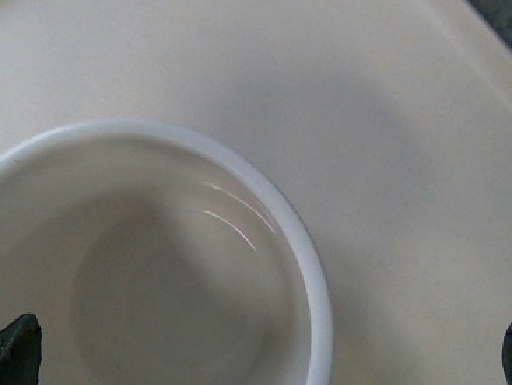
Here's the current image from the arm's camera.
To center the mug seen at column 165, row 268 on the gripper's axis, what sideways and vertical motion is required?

The gripper should go 3.2 cm left and 5.8 cm down.

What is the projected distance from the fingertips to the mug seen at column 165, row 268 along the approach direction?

Estimated 10.0 cm.

